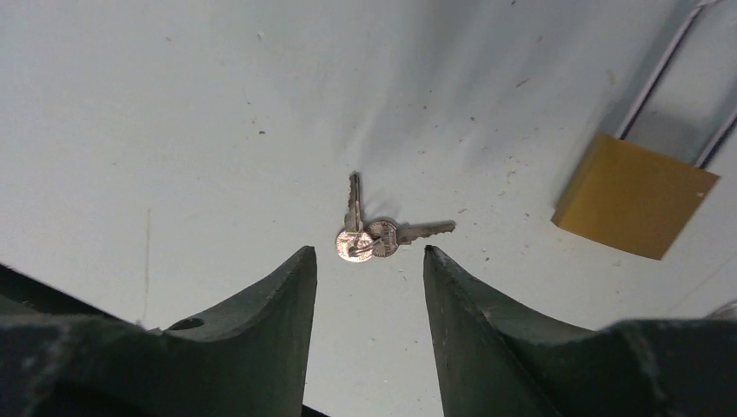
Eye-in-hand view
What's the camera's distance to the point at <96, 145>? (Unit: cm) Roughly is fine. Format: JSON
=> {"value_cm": 17}
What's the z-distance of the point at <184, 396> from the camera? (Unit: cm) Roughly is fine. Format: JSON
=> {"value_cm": 5}
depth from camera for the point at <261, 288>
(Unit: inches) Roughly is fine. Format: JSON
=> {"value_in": 4}
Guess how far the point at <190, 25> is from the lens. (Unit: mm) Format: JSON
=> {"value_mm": 147}
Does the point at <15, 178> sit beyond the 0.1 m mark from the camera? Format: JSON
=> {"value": true}
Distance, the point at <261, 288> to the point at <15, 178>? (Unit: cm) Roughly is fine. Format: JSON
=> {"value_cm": 16}
